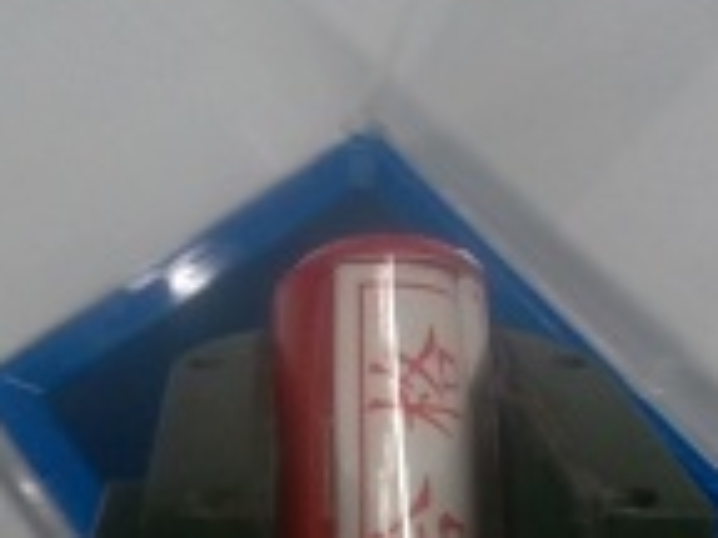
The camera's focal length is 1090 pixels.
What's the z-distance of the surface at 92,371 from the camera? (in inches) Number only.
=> 6.8
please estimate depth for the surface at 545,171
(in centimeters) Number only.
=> 21.2
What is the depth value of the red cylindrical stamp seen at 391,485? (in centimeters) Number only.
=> 8.9
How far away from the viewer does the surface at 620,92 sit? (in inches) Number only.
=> 8.7
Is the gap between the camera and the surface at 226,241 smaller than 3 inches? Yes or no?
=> no
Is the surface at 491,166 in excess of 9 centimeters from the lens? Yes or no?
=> yes
